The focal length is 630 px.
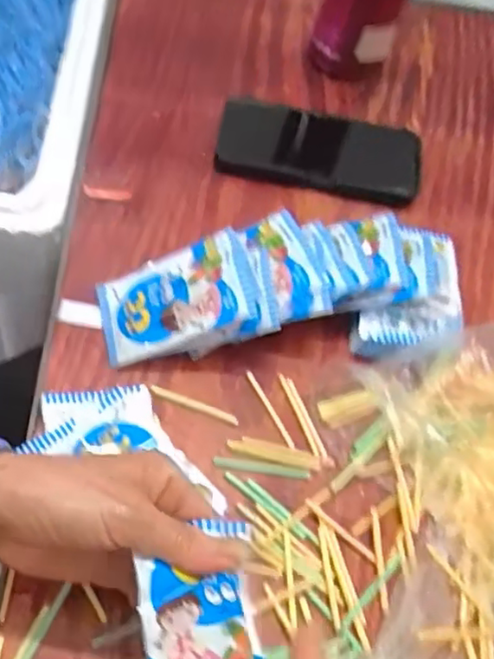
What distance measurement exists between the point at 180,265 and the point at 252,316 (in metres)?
0.068

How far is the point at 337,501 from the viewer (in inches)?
15.99

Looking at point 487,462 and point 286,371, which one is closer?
point 487,462

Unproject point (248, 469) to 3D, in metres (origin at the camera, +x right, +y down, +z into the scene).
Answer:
(0.000, 0.092, 0.409)

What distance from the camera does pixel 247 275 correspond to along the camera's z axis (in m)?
0.451

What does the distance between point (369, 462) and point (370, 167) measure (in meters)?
0.280

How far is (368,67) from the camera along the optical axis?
644 mm

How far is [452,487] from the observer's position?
1.409 feet

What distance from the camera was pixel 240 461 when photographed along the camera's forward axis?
41.0 cm

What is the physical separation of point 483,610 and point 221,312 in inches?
9.40

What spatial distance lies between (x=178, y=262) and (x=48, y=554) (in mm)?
241

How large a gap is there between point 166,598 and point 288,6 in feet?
1.909

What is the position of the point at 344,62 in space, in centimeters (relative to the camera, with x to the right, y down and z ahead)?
(7.8, -22.9, 64.9)

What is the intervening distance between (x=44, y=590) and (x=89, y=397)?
0.126 meters

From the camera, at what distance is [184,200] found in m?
0.537

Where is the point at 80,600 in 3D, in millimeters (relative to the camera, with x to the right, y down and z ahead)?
(-94, 154, 331)

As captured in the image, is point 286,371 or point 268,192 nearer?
point 286,371

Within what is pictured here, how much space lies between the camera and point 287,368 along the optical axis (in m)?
0.458

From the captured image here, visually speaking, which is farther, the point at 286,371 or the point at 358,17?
the point at 358,17

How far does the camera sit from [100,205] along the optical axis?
1.729 feet

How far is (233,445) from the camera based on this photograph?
16.27 inches

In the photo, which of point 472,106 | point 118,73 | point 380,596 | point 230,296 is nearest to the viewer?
point 380,596

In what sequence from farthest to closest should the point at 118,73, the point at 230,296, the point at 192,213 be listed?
the point at 118,73, the point at 192,213, the point at 230,296
